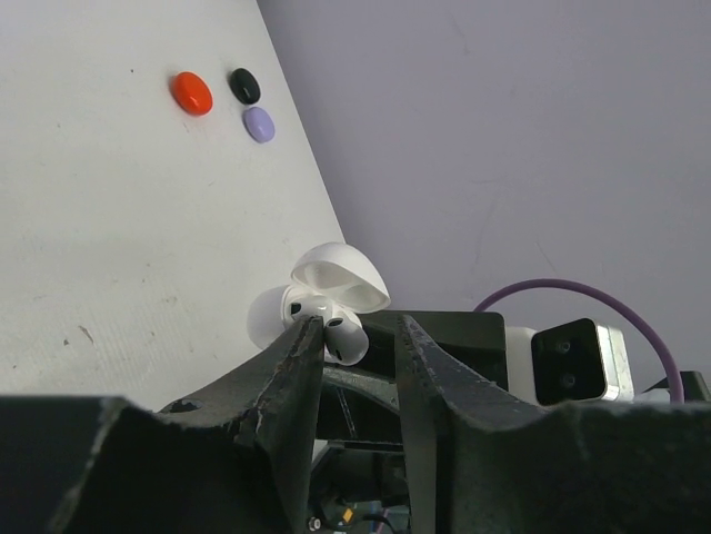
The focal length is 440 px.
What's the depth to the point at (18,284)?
Roughly 29.5 cm from the viewpoint.
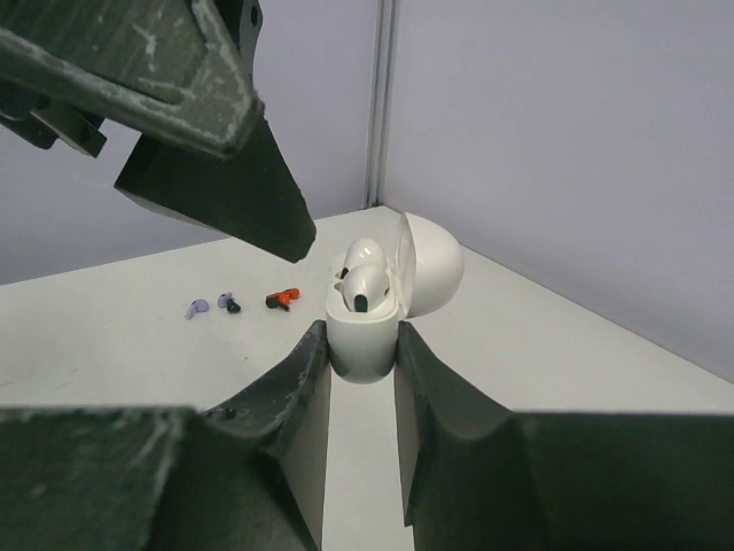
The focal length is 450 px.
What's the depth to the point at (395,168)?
Roughly 89.6 cm from the viewpoint.
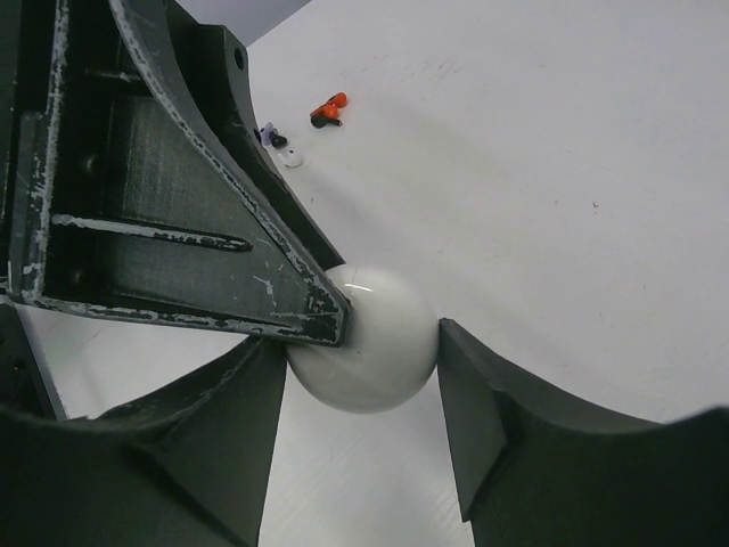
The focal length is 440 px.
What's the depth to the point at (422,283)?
Roughly 33.6 cm from the viewpoint.
